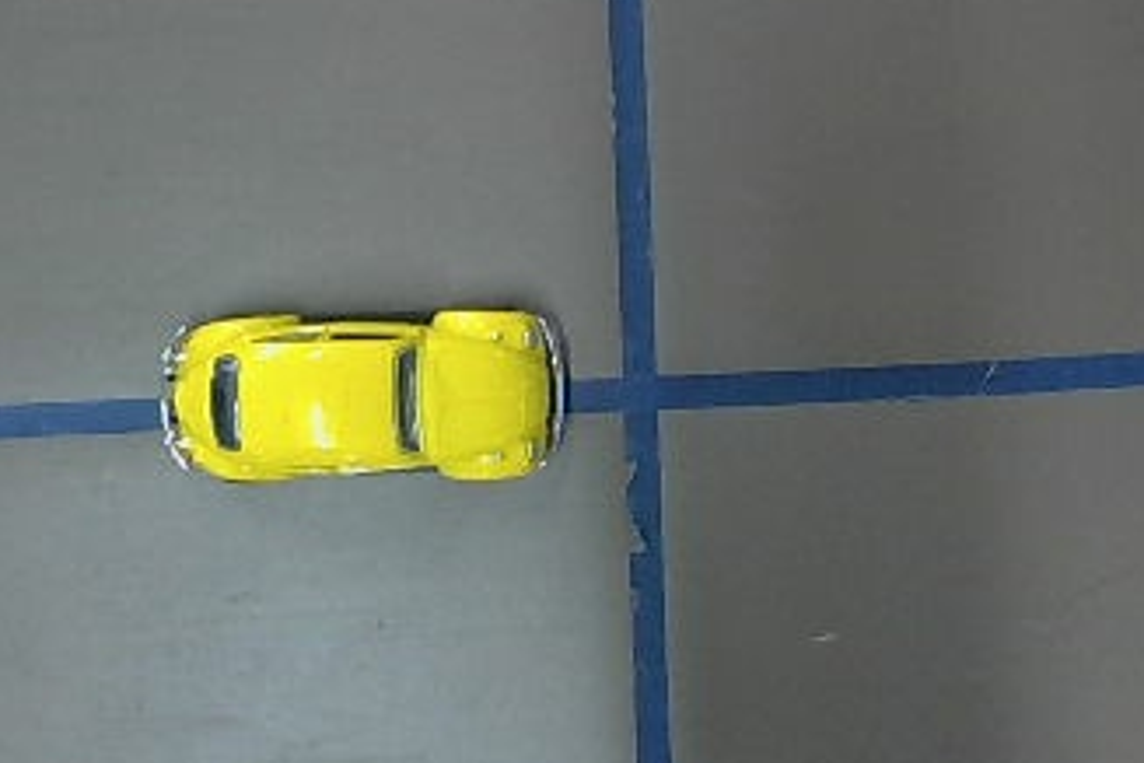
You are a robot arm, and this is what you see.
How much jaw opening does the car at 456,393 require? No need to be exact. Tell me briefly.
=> Around 4 cm, I'd say.
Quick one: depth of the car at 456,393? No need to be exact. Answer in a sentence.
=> That's 44 cm.
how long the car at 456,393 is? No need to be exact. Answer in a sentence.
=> I'd guess 11 cm.
